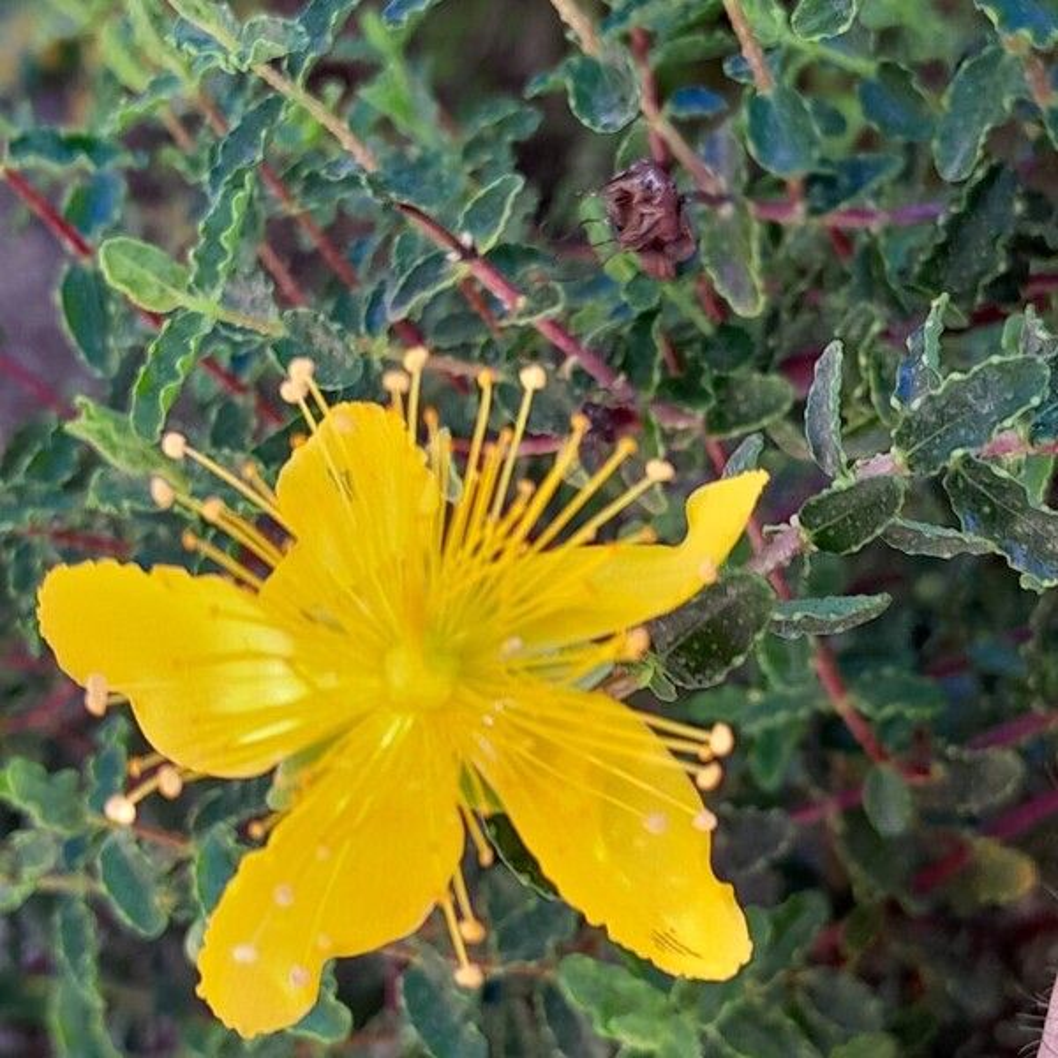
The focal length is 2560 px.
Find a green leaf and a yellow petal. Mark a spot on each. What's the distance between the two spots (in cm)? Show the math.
Green leaf: at (967, 411), depth ~ 14.7 cm
Yellow petal: at (335, 873), depth ~ 15.0 cm
Gap in the image plane ~ 4.5 cm
Depth gap = 15.0 - 14.7 = 0.3 cm
Total distance = sqrt(gap in the image plane**2 + depth gap**2) = sqrt(4.5**2 + 0.3**2) = 4.5 cm
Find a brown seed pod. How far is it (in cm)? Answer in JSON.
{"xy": [649, 217], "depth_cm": 15.9}
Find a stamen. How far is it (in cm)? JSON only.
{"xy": [417, 379], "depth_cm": 15.6}
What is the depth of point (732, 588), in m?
0.15
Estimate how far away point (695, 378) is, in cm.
17.6
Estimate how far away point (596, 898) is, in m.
0.15
